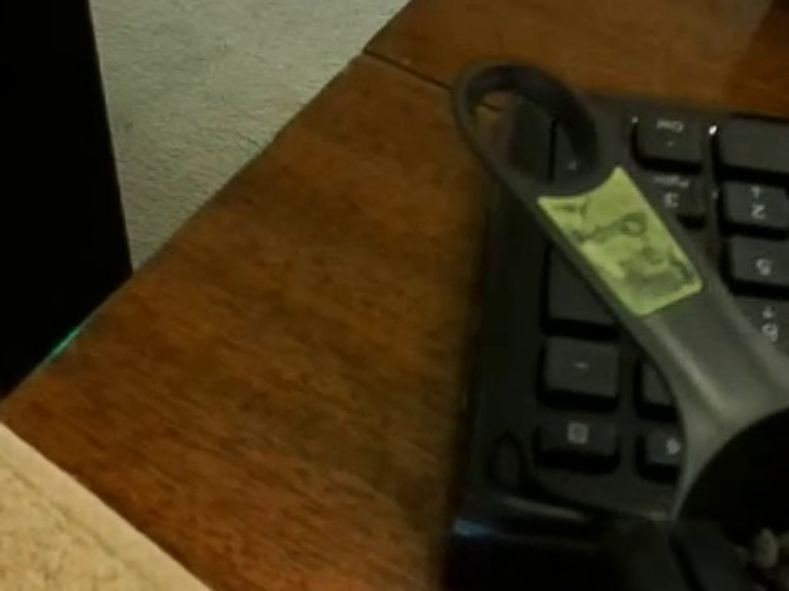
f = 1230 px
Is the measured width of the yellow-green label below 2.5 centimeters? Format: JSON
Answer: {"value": true}
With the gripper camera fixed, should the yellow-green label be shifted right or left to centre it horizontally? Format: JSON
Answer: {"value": "left"}
